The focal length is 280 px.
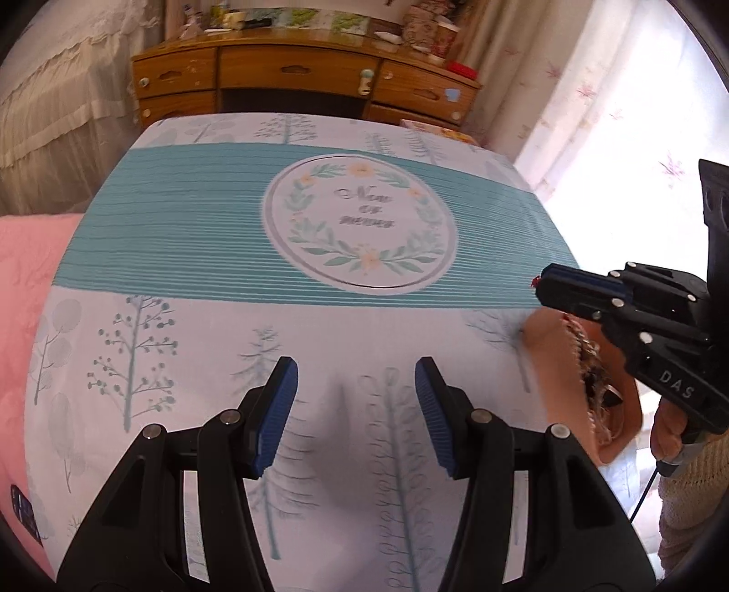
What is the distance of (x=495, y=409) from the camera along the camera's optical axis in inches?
7.36

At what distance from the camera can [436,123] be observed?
0.817 meters

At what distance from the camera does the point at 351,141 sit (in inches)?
13.89

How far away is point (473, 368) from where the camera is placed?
0.670ft

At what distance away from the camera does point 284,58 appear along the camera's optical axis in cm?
60.4

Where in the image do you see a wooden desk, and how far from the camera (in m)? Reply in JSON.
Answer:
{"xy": [296, 81], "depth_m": 0.675}

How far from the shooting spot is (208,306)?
7.35 inches

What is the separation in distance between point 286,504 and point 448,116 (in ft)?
3.403

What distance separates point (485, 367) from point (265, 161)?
31.3cm

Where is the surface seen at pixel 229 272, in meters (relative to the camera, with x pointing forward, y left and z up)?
(0.206, 0.101, 0.011)

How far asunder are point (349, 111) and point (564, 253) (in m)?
0.767

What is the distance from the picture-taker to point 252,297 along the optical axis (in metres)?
0.199

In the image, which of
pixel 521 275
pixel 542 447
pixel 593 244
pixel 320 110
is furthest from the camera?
pixel 320 110

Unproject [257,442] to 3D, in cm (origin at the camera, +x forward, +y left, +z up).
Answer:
(6.5, 2.7, -4.3)

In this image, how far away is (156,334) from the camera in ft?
0.538

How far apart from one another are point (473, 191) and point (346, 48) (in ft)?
2.103

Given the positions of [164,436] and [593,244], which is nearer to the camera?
[164,436]

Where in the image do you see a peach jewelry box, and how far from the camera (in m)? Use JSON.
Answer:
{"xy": [547, 350], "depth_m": 0.202}

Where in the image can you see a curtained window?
(615, 114)

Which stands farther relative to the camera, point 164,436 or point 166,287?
point 166,287
